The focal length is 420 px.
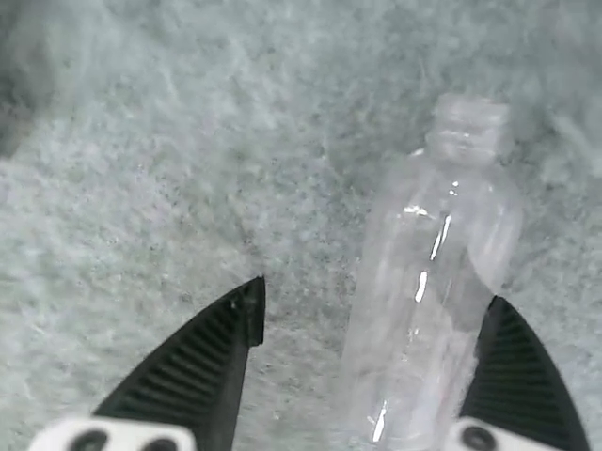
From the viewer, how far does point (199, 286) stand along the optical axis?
16.5 centimetres

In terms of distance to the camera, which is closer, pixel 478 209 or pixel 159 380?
pixel 159 380

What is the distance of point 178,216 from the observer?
153 millimetres

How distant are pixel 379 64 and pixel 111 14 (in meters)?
0.082

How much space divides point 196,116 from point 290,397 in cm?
12.5

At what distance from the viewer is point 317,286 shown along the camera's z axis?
163mm

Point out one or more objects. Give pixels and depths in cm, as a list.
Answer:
- uncapped bottle (433, 272): 14.2 cm

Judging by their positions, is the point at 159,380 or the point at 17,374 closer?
the point at 159,380

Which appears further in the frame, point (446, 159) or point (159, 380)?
point (446, 159)

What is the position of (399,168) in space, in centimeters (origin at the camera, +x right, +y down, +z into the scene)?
(3.0, -1.9, 14.2)

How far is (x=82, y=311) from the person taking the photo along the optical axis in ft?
0.564

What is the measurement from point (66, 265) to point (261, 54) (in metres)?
0.109

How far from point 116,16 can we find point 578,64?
139 millimetres

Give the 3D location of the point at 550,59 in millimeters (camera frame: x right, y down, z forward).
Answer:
(72, -50, 127)

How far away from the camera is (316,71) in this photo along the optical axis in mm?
131

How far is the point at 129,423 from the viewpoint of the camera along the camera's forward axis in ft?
0.251

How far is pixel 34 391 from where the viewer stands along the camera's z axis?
19.1cm

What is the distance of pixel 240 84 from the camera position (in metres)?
0.133
